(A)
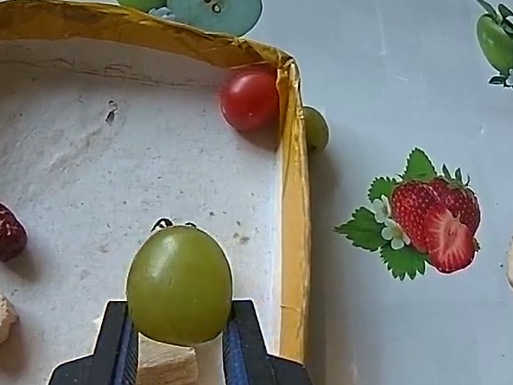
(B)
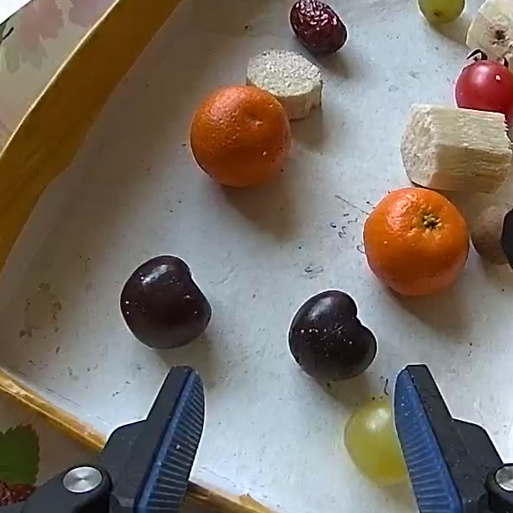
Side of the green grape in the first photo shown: left.
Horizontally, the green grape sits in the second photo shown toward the right.
